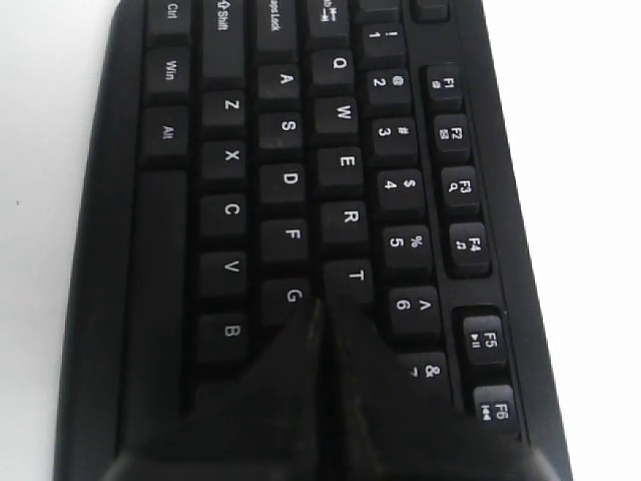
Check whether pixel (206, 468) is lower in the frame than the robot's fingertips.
Yes

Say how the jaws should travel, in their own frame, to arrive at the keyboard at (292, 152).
1.0 cm left, then 3.7 cm up, then 6.2 cm forward

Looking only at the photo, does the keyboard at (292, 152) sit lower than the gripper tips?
No

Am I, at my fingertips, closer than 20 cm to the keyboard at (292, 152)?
Yes

